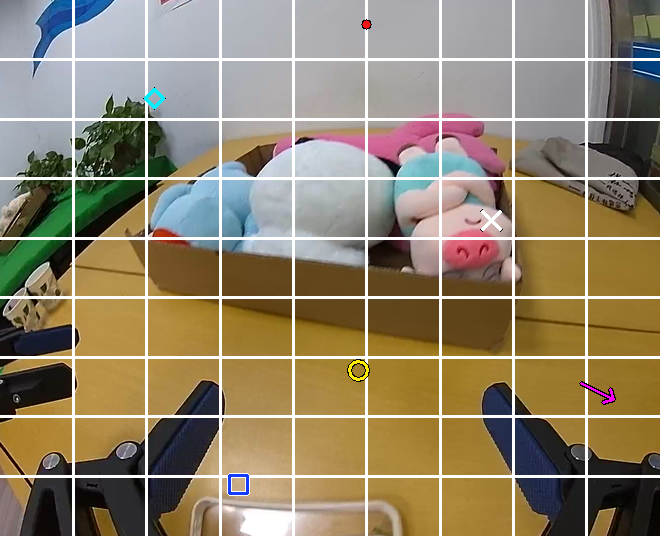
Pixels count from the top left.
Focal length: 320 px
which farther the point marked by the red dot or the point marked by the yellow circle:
point marked by the red dot
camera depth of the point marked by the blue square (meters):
0.193
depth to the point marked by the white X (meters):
0.231
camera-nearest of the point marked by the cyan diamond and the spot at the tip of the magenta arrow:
spot at the tip of the magenta arrow
